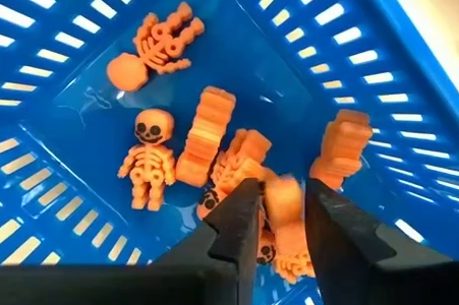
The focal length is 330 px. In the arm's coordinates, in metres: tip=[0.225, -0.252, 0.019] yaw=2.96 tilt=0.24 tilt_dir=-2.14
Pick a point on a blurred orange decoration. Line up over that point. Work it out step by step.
Blurred orange decoration: pixel (286, 196)
Spot straight below the gripper: (287, 195)
Offset right in the picture ~ 0.000 m
Offset up in the picture ~ 0.000 m
Picture right, in the arm's axes = (cos(yaw), sin(yaw)) = (cos(2.96), sin(2.96)) = (-0.984, 0.181)
Picture up, in the arm's axes = (-sin(yaw), cos(yaw)) = (-0.181, -0.984)
Move = offset right * picture right + offset up * picture up = 0.000 * (-0.984, 0.181) + 0.000 * (-0.181, -0.984) = (0.000, 0.000) m
Target = tip + move = (0.225, -0.252) + (0.000, 0.000) = (0.225, -0.252) m
Distance to move = sqrt(0.000**2 + 0.000**2) = 0.000 m
Lined up before moving (within 0.02 m)? 0.000 < 0.02, so yes
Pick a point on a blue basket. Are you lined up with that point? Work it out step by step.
Blue basket: pixel (421, 82)
Spot straight below the gripper: (287, 195)
Offset right in the picture ~ 0.026 m
Offset up in the picture ~ 0.037 m
Picture right, in the arm's axes = (cos(yaw), sin(yaw)) = (cos(2.96), sin(2.96)) = (-0.984, 0.181)
Picture up, in the arm's axes = (-sin(yaw), cos(yaw)) = (-0.181, -0.984)
Move = offset right * picture right + offset up * picture up = 0.026 * (-0.984, 0.181) + 0.037 * (-0.181, -0.984) = (-0.032, -0.032) m
Target = tip + move = (0.225, -0.252) + (-0.032, -0.032) = (0.193, -0.284) m
Distance to move = sqrt((-0.032)**2 + (-0.032)**2) = 0.045 m
Lined up (within 0.02 m)? 0.045 >= 0.02, so no
